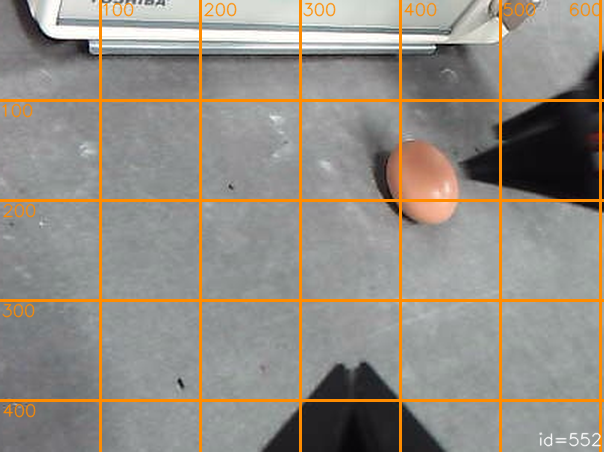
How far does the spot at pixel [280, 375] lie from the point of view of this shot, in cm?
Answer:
36.0 centimeters
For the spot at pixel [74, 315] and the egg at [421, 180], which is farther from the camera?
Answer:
the egg at [421, 180]
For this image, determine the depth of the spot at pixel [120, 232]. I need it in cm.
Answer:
36.3 centimeters
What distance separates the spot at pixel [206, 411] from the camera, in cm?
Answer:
33.4 centimeters
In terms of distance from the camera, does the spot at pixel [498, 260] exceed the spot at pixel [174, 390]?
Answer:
yep
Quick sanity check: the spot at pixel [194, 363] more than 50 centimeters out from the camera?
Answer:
nope
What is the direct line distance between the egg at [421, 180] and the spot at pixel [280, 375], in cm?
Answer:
16.4 centimeters
